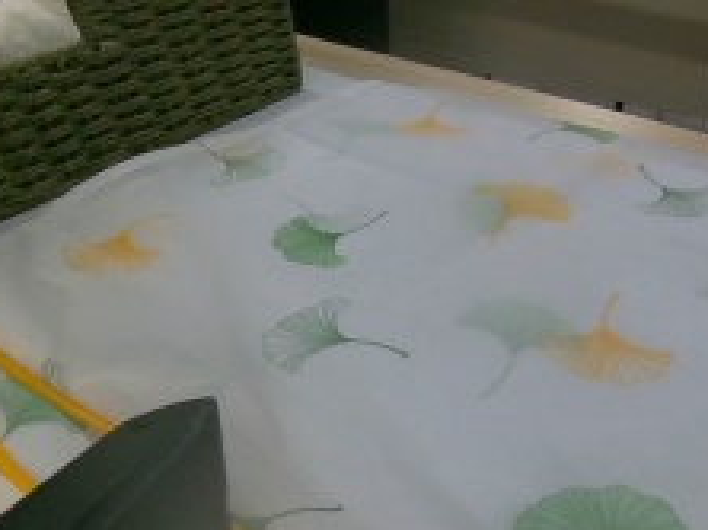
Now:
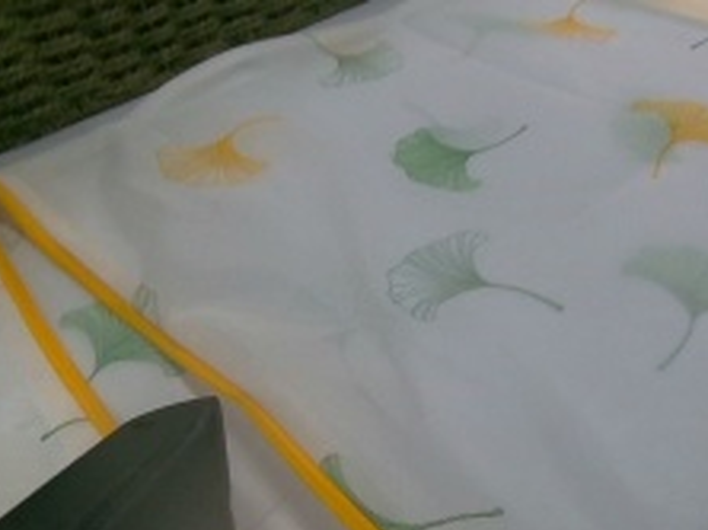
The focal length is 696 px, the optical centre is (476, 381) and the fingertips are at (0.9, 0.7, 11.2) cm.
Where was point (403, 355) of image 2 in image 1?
[271, 400]
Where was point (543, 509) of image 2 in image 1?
[377, 504]
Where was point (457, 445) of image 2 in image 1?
[309, 461]
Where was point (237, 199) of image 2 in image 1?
[133, 283]
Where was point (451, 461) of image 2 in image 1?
[303, 472]
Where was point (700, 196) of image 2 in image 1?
[526, 259]
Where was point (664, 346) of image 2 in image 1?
[489, 379]
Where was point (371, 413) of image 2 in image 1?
[241, 444]
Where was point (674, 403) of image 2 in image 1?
[492, 421]
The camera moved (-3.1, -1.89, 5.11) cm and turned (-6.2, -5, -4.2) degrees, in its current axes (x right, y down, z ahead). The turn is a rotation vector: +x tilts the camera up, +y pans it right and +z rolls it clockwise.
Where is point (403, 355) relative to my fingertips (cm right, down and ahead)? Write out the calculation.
Match in image 1: (271, 400)
Lens distortion: small
Corrected for the turn = (271, 400) rotated by (6.2, 5, 4.2) degrees = (337, 312)
Parallax in x = 337 - 403 = -66 px
Pixels from centre = 337 - 476 = -139 px
Depth = (focal length * move right - pixels from centre * move ahead) / parallax = (696 * (-3.1) - (-139) * 5.11) / (-66) = (-2157.6 - (-710.29)) / (-66) = -1447.31 / (-66) = 21.9 cm
Right of the camera = (x - centre x) * depth / focal length = (403 - 476) * 21.9 / 696 = -2.3 cm
Down from the camera = (y - centre y) * depth / focal length = (355 - 381) * 21.9 / 696 = -0.8 cm
Offset = (right, down, depth) - fingertips = (-2.3, -0.8, 21.9) - (0.9, 0.7, 11.2) = (-3.2, -1.5, 10.7) cm
Between the fingers? no
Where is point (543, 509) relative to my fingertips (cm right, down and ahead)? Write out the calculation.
Match in image 1: (377, 504)
Lens distortion: small
Corrected for the turn = (377, 504) rotated by (6.2, 5, 4.2) degrees = (433, 422)
Parallax in x = 433 - 543 = -110 px
Pixels from centre = 433 - 476 = -43 px
Depth = (focal length * move right - pixels from centre * move ahead) / parallax = (696 * (-3.1) - (-43) * 5.11) / (-110) = (-2157.6 - (-219.73)) / (-110) = -1937.87 / (-110) = 17.6 cm
Right of the camera = (x - centre x) * depth / focal length = (543 - 476) * 17.6 / 696 = 1.7 cm
Down from the camera = (y - centre y) * depth / focal length = (509 - 381) * 17.6 / 696 = 3.2 cm
Offset = (right, down, depth) - fingertips = (1.7, 3.2, 17.6) - (0.9, 0.7, 11.2) = (0.8, 2.5, 6.4) cm
Between the fingers? no
